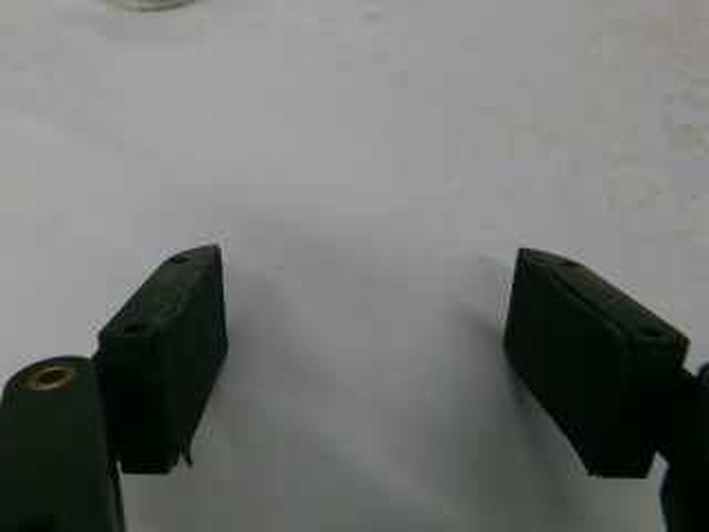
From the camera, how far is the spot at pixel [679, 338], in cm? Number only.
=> 6.4
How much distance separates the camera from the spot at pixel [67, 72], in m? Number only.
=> 0.143
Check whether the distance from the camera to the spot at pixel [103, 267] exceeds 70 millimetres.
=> yep
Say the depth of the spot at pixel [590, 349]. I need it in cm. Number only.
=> 7.2
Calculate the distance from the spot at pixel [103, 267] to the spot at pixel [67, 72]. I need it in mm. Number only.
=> 73
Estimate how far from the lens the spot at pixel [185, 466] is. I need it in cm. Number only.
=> 9.2
